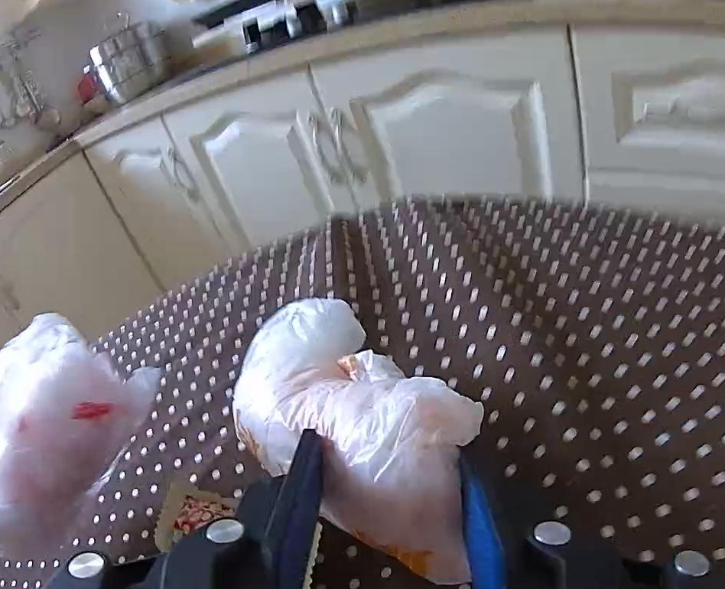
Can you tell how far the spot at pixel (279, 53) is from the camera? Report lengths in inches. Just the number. 28.1
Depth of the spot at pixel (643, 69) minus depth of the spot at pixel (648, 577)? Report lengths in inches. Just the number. 16.8
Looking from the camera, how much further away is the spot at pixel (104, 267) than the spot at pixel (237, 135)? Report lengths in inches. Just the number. 13.9
